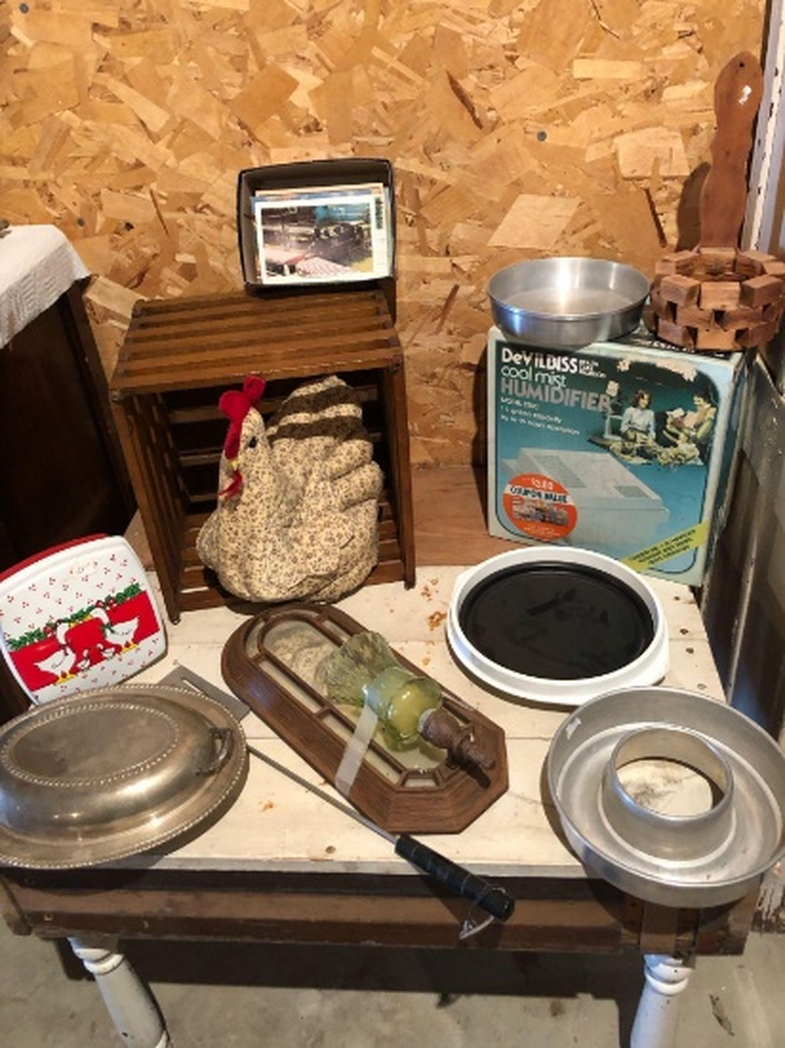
The z-distance from the camera to the spot at <684, 662> is 1.86 metres.
The distance from the camera to the humidifier box at <612, 448> is 1.94 metres.
The z-distance from the camera to the stuffed fabric turkey is 1.91 metres.
The distance from the humidifier box at <612, 448> to the spot at <578, 214> is 0.35 metres.
The actual distance between the stuffed fabric turkey at <294, 496> and the metal bowl at <566, 302> is close to 0.47 metres.
The metal bowl at <566, 302> sits 2.03 metres from the camera.
Straight-line distance, the spot at <684, 662> to the spot at <298, 315>: 0.69 metres.
